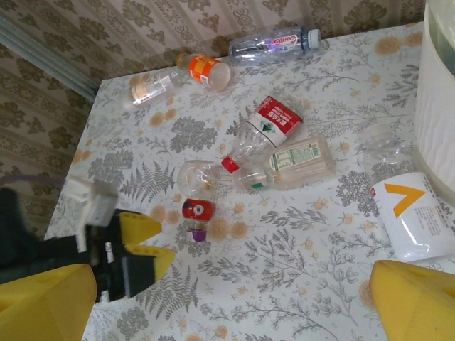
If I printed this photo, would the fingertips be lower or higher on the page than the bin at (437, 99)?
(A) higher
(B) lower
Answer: (B) lower
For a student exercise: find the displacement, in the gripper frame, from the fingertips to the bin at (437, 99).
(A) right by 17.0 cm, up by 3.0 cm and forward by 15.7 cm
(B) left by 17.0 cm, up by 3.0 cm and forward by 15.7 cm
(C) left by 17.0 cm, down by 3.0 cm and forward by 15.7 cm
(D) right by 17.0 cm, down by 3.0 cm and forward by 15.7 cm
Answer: (A) right by 17.0 cm, up by 3.0 cm and forward by 15.7 cm
